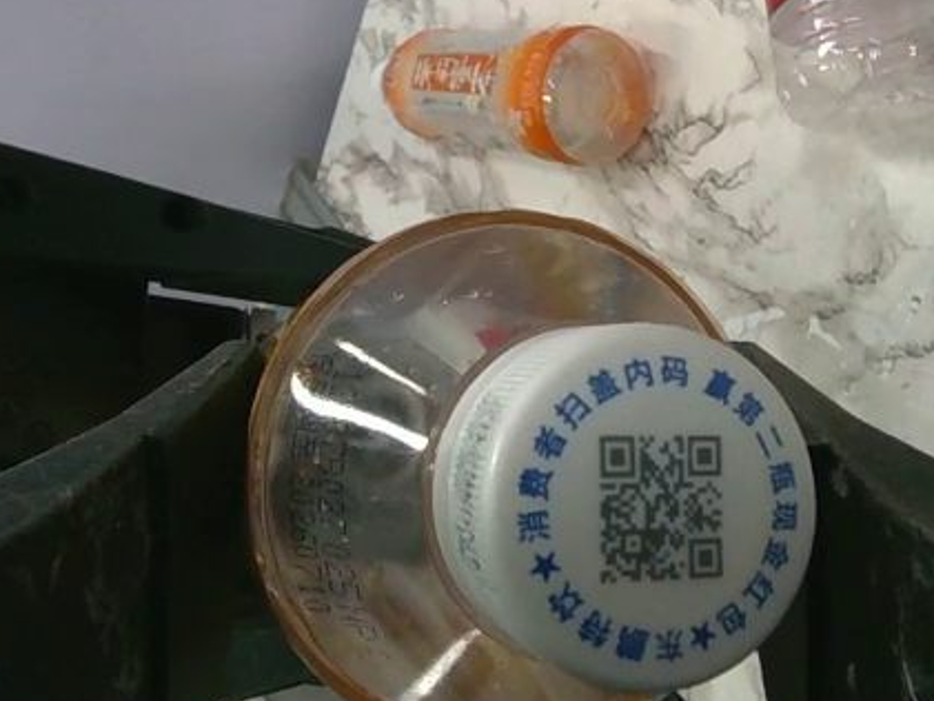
What does the orange bottle at (544, 94) measure across?

5.5 cm.

From the camera, how far is the orange bottle at (544, 94)?

43.1 cm.

